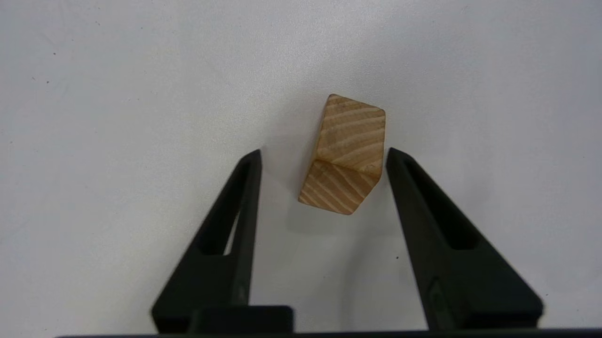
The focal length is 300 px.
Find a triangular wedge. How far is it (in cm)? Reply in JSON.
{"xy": [345, 155], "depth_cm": 10.7}
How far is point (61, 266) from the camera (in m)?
0.140
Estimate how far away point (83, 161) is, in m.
0.130
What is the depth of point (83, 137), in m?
0.128
